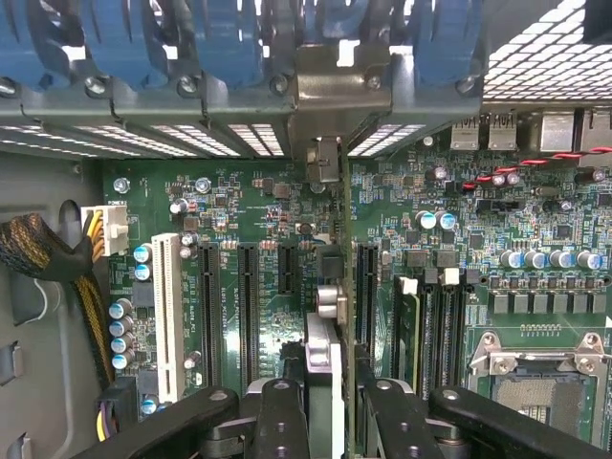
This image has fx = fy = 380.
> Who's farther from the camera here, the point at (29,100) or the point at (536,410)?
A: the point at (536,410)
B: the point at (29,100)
A
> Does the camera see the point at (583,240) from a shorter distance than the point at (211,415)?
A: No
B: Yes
A
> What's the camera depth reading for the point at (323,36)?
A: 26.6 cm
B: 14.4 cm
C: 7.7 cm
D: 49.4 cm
C
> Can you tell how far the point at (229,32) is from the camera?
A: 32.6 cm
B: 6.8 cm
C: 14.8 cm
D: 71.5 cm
B
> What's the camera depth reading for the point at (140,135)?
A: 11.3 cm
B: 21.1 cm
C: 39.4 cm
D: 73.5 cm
A
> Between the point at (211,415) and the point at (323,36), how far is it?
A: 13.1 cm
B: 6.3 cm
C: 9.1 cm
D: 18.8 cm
C
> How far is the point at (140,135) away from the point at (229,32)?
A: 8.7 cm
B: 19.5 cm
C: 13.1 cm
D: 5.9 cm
D
